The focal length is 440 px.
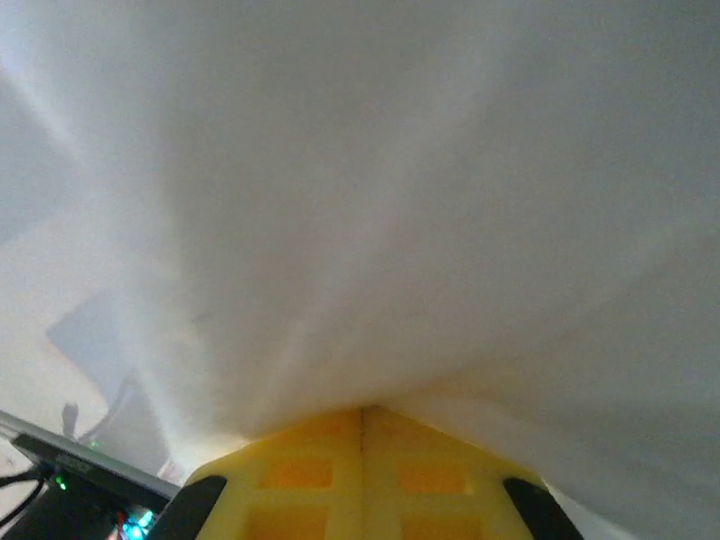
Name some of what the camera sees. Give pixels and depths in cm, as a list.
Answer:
- t-shirt (394,203): 5.9 cm

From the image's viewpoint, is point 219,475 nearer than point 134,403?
Yes

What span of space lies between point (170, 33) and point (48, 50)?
0.026m

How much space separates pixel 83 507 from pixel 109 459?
5.6 centimetres

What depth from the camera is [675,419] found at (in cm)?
6.2

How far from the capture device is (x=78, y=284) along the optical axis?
0.406 ft

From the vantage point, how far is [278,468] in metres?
0.070

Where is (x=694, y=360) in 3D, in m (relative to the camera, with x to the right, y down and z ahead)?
(0.042, 0.011, 0.055)

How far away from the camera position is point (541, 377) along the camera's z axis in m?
0.068

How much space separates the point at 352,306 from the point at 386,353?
12 millimetres

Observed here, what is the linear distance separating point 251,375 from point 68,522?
30.3cm

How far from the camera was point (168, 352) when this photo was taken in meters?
0.127

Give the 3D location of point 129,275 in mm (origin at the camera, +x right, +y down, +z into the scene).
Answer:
(-55, 1, 106)

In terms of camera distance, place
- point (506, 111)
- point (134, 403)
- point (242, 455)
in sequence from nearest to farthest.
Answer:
point (506, 111), point (242, 455), point (134, 403)

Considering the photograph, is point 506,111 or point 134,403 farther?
point 134,403

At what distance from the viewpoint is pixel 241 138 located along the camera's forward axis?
0.209ft

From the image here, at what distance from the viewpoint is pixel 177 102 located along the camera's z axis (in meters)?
0.065

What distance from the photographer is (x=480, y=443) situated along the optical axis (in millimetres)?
87
